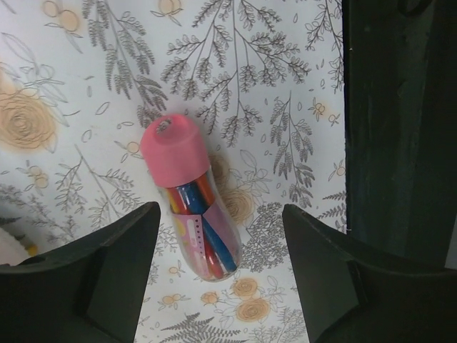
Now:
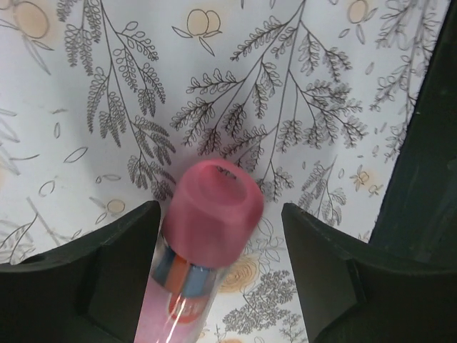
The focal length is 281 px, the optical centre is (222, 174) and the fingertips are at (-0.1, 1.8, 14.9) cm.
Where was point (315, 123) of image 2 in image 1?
[266, 65]
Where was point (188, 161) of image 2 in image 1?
[178, 106]
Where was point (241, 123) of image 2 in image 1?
[210, 72]
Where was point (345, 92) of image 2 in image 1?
[282, 38]
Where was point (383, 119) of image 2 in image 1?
[320, 56]
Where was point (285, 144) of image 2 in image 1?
[246, 85]
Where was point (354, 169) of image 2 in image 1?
[309, 102]
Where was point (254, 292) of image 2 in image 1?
[255, 225]
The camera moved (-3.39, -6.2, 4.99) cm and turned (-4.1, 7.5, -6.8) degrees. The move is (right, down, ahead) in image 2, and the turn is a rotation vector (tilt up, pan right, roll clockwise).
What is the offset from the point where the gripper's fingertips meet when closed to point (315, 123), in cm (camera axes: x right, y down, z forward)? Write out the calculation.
In image 1: (266, 65)
Lens distortion: small
With the camera's turn undone = (266, 65) rotated by (4.1, -7.5, 6.8) degrees = (244, 47)
Parallax in y = 47 - 123 = -76 px
Pixels from centre = 47 - 174 = -127 px
Depth = (focal length * move down - pixels from centre * move ahead) / parallax = (281 * (-6.2) - (-127) * 4.99) / (-76) = (-1742.2 - (-633.73)) / (-76) = -1108.47 / (-76) = 14.6 cm
Right of the camera = (x - centre x) * depth / focal length = (315 - 222) * 14.6 / 281 = 4.8 cm
Down from the camera = (y - centre y) * depth / focal length = (123 - 174) * 14.6 / 281 = -2.6 cm
From the fingertips = (right, down, depth) - fingertips = (4.8, -2.6, 14.6) - (-0.1, 1.8, 14.9) = (4.9, -4.4, -0.3) cm
Between the fingers? no
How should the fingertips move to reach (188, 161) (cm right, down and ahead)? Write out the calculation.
In image 1: (178, 106)
Lens distortion: small
With the camera's turn undone = (178, 106) rotated by (4.1, -7.5, 6.8) degrees = (148, 75)
Parallax in y = 75 - 161 = -86 px
Pixels from centre = 75 - 174 = -99 px
Depth = (focal length * move down - pixels from centre * move ahead) / parallax = (281 * (-6.2) - (-99) * 4.99) / (-86) = (-1742.2 - (-494.01)) / (-86) = -1248.19 / (-86) = 14.5 cm
Right of the camera = (x - centre x) * depth / focal length = (188 - 222) * 14.5 / 281 = -1.8 cm
Down from the camera = (y - centre y) * depth / focal length = (161 - 174) * 14.5 / 281 = -0.7 cm
From the fingertips = (right, down, depth) - fingertips = (-1.8, -0.7, 14.5) - (-0.1, 1.8, 14.9) = (-1.7, -2.5, -0.4) cm
Between the fingers? no
